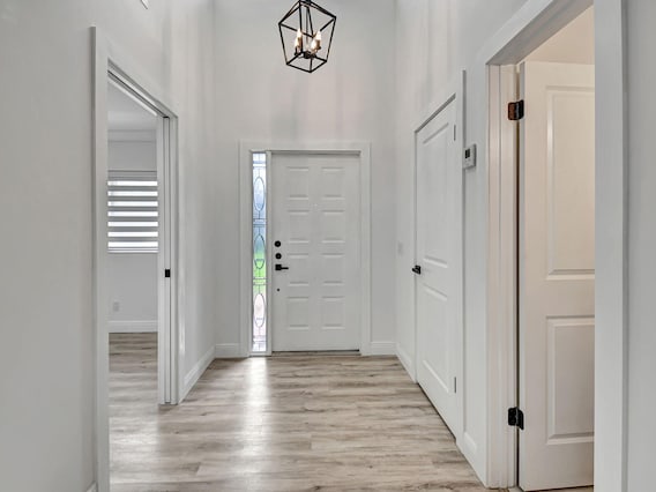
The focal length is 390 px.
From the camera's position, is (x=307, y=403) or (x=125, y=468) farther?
(x=307, y=403)

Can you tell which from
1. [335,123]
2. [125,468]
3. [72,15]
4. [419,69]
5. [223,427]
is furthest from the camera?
[335,123]

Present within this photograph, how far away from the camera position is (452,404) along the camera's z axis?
236 cm

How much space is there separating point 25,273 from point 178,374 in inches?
66.6

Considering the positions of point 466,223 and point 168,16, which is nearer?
point 466,223

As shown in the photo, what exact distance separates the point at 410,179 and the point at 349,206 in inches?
31.9

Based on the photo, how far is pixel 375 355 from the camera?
3.84m

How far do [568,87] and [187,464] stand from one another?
8.71 feet

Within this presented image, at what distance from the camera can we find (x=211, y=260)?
3653 mm

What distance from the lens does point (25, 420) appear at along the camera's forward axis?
1295 millimetres

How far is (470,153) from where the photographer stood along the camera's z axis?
201 centimetres

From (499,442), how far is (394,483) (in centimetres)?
54

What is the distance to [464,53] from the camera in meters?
2.11

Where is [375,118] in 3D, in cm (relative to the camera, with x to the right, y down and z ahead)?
(47, -126, 386)

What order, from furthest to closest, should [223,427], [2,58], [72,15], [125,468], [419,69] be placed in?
[419,69] → [223,427] → [125,468] → [72,15] → [2,58]

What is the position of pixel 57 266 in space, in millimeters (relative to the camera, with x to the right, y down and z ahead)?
(-1015, 75, 1460)

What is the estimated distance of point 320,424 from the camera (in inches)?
97.0

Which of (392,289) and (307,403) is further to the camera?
(392,289)

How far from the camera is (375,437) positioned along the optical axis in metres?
2.32

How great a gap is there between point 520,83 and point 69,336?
223 centimetres

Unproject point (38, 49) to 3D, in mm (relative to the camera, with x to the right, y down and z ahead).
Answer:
(-1016, -692, 1368)

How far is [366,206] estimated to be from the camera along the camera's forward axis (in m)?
3.85

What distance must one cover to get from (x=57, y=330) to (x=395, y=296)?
2953 mm
